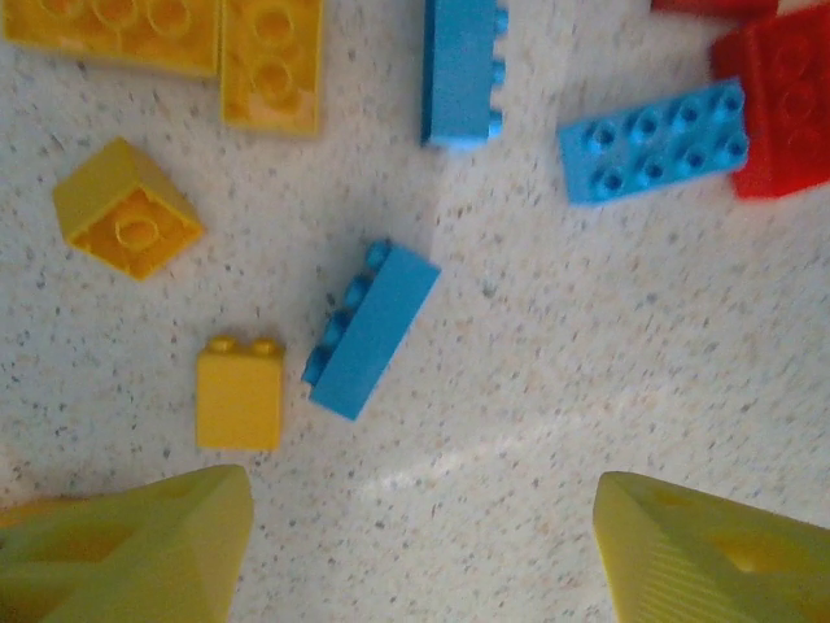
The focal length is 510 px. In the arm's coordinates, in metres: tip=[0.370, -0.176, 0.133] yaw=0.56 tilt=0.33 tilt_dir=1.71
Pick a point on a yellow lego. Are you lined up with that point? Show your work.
Yellow lego: at (122, 213)
Going straight down, the gripper lands at: (389, 365)
Error right in the picture ≈ -0.088 m
Error up in the picture ≈ 0.053 m
Picture right, in the arm's axes = (cos(yaw), sin(yaw)) = (cos(0.56), sin(0.56)) = (0.847, 0.531)
Picture up, in the arm's axes = (-sin(yaw), cos(yaw)) = (-0.531, 0.847)
Move = error right · picture right + error up · picture up = -0.088 · (0.847, 0.531) + 0.053 · (-0.531, 0.847) = (-0.103, -0.002) m
New position = tip + move = (0.370, -0.176) + (-0.103, -0.002) = (0.267, -0.178) m
Length of the move = √((-0.103)² + (-0.002)²) = 0.103 m
Lined up (within 0.02 m)? 0.103 ≥ 0.02, so no
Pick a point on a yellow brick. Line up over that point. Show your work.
Yellow brick: at (237, 377)
Going straight down, the gripper lands at: (389, 365)
Error right in the picture ≈ -0.056 m
Error up in the picture ≈ -0.008 m
Picture right, in the arm's axes = (cos(yaw), sin(yaw)) = (cos(0.56), sin(0.56)) = (0.847, 0.531)
Picture up, in the arm's axes = (-sin(yaw), cos(yaw)) = (-0.531, 0.847)
Move = error right · picture right + error up · picture up = -0.056 · (0.847, 0.531) + (-0.008) · (-0.531, 0.847) = (-0.043, -0.037) m
New position = tip + move = (0.370, -0.176) + (-0.043, -0.037) = (0.327, -0.213) m
Length of the move = √((-0.043)² + (-0.037)²) = 0.057 m
Lined up already (within 0.02 m)? 0.057 ≥ 0.02, so no
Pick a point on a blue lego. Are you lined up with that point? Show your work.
Blue lego: at (687, 136)
Going straight down, the gripper lands at: (389, 365)
Error right in the picture ≈ 0.111 m
Error up in the picture ≈ 0.081 m
Picture right, in the arm's axes = (cos(yaw), sin(yaw)) = (cos(0.56), sin(0.56)) = (0.847, 0.531)
Picture up, in the arm's axes = (-sin(yaw), cos(yaw)) = (-0.531, 0.847)
Move = error right · picture right + error up · picture up = 0.111 · (0.847, 0.531) + 0.081 · (-0.531, 0.847) = (0.051, 0.128) m
New position = tip + move = (0.370, -0.176) + (0.051, 0.128) = (0.421, -0.048) m
Length of the move = √(0.051² + 0.128²) = 0.138 m
Lined up (within 0.02 m)? 0.138 ≥ 0.02, so no
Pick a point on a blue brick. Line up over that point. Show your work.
Blue brick: at (462, 72)
Going straight down, the gripper lands at: (389, 365)
Error right in the picture ≈ 0.024 m
Error up in the picture ≈ 0.097 m
Picture right, in the arm's axes = (cos(yaw), sin(yaw)) = (cos(0.56), sin(0.56)) = (0.847, 0.531)
Picture up, in the arm's axes = (-sin(yaw), cos(yaw)) = (-0.531, 0.847)
Move = error right · picture right + error up · picture up = 0.024 · (0.847, 0.531) + 0.097 · (-0.531, 0.847) = (-0.031, 0.095) m
New position = tip + move = (0.370, -0.176) + (-0.031, 0.095) = (0.339, -0.081) m
Length of the move = √((-0.031)² + 0.095²) = 0.100 m
Lined up already (within 0.02 m)? 0.100 ≥ 0.02, so no
